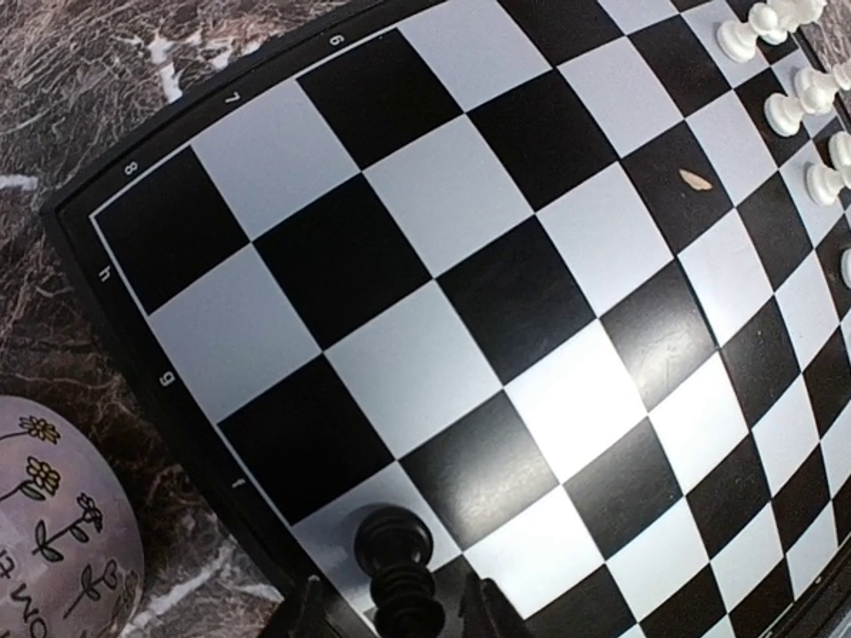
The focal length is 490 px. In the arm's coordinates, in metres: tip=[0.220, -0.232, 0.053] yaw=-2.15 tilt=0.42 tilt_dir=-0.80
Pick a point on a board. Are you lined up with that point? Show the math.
Board: pixel (509, 285)
Going straight down, the gripper lands at: (394, 603)
Offset right in the image ≈ 0.032 m
Offset up in the image ≈ 0.068 m
Image right, in the arm's axes = (cos(yaw), sin(yaw)) = (cos(-2.15), sin(-2.15)) = (-0.547, -0.837)
Image up, in the arm's axes = (-sin(yaw), cos(yaw)) = (0.837, -0.547)
Move = offset right · image right + offset up · image up = 0.032 · (-0.547, -0.837) + 0.068 · (0.837, -0.547) = (0.039, -0.064) m
Goal = tip + move = (0.220, -0.232) + (0.039, -0.064) = (0.259, -0.296) m
Distance to move = √(0.039² + (-0.064)²) = 0.075 m
Lined up (within 0.02 m)? 0.075 ≥ 0.02, so no
